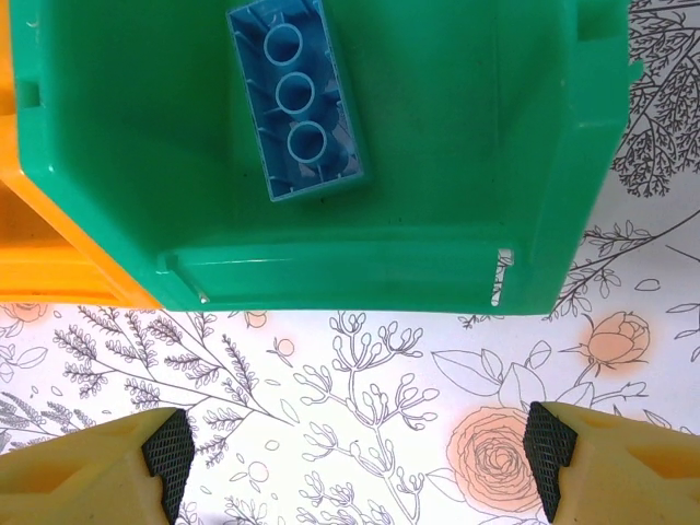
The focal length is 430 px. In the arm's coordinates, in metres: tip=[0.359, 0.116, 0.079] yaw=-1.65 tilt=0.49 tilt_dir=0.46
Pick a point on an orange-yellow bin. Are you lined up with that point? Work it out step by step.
Orange-yellow bin: pixel (51, 263)
Spot straight below the gripper: (403, 354)
Error right in the picture ~ -0.110 m
Error up in the picture ~ 0.036 m
Picture right, in the arm's axes = (cos(yaw), sin(yaw)) = (cos(-1.65), sin(-1.65)) = (-0.079, -0.997)
Picture up, in the arm's axes = (-sin(yaw), cos(yaw)) = (0.997, -0.079)
Move = error right * picture right + error up * picture up = -0.110 * (-0.079, -0.997) + 0.036 * (0.997, -0.079) = (0.045, 0.107) m
New position = tip + move = (0.359, 0.116) + (0.045, 0.107) = (0.404, 0.223) m
Length of the move = sqrt(0.045**2 + 0.107**2) = 0.116 m
Lined up (within 0.02 m)? 0.116 >= 0.02, so no
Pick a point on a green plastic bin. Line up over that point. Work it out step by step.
Green plastic bin: pixel (492, 103)
Spot straight below the gripper: (403, 354)
Error right in the picture ~ 0.032 m
Error up in the picture ~ 0.087 m
Picture right, in the arm's axes = (cos(yaw), sin(yaw)) = (cos(-1.65), sin(-1.65)) = (-0.079, -0.997)
Picture up, in the arm's axes = (-sin(yaw), cos(yaw)) = (0.997, -0.079)
Move = error right * picture right + error up * picture up = 0.032 * (-0.079, -0.997) + 0.087 * (0.997, -0.079) = (0.084, -0.039) m
New position = tip + move = (0.359, 0.116) + (0.084, -0.039) = (0.443, 0.077) m
Length of the move = sqrt(0.084**2 + (-0.039)**2) = 0.093 m
Lined up already (within 0.02 m)? 0.093 >= 0.02, so no
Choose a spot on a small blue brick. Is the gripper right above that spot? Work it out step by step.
Small blue brick: pixel (298, 97)
Spot straight below the gripper: (403, 354)
Error right in the picture ~ -0.029 m
Error up in the picture ~ 0.089 m
Picture right, in the arm's axes = (cos(yaw), sin(yaw)) = (cos(-1.65), sin(-1.65)) = (-0.079, -0.997)
Picture up, in the arm's axes = (-sin(yaw), cos(yaw)) = (0.997, -0.079)
Move = error right * picture right + error up * picture up = -0.029 * (-0.079, -0.997) + 0.089 * (0.997, -0.079) = (0.091, 0.022) m
New position = tip + move = (0.359, 0.116) + (0.091, 0.022) = (0.450, 0.138) m
Length of the move = sqrt(0.091**2 + 0.022**2) = 0.094 m
Lined up (within 0.02 m)? 0.094 >= 0.02, so no
